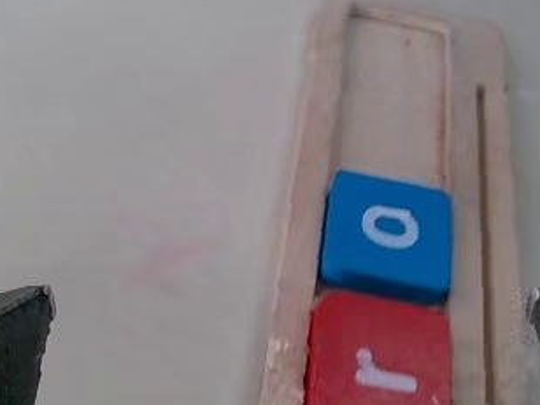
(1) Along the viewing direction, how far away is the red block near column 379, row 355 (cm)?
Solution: roughly 15.4 cm
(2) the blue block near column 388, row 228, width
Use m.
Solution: roughly 0.032 m
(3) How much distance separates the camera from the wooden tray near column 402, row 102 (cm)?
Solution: roughly 20.7 cm
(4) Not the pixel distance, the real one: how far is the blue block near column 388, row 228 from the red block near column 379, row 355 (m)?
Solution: roughly 0.035 m
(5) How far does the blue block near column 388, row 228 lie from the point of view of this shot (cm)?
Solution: roughly 17.2 cm
